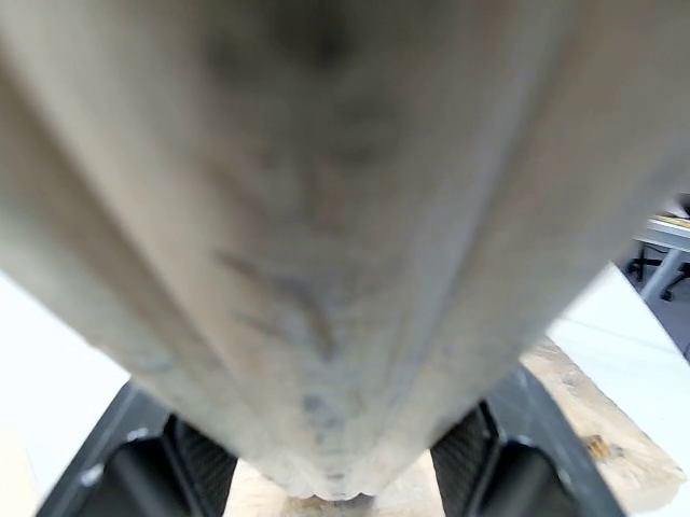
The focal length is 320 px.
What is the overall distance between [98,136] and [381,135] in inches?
1.05

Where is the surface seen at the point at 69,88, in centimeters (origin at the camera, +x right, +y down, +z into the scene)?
(-2.4, -1.7, 2.8)

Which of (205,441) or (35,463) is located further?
(35,463)

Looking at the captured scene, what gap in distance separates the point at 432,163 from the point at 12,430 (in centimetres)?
23.9

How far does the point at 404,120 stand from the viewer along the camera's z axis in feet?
0.098

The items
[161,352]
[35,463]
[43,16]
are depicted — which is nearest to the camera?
[43,16]

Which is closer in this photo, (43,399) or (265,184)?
(265,184)

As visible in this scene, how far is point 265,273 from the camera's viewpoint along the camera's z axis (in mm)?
37

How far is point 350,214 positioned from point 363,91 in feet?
0.036

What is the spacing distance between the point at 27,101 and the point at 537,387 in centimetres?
7.9

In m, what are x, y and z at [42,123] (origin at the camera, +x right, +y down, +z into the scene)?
(-0.028, -0.014, 0.030)

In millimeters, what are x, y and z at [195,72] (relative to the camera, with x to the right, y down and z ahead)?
(-13, -17, 28)

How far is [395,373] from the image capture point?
51 mm

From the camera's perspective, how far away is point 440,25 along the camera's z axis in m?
0.027

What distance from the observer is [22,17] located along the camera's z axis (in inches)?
0.99

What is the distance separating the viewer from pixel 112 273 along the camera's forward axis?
3.7 cm

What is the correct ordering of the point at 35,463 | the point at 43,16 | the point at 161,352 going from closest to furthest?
the point at 43,16, the point at 161,352, the point at 35,463

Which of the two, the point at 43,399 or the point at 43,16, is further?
the point at 43,399

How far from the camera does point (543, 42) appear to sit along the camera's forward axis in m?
0.028

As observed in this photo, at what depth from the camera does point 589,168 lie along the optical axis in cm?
3.3

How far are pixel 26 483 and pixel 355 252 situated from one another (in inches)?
8.10

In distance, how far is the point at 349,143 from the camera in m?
0.030

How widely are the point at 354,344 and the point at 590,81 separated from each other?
0.038 meters
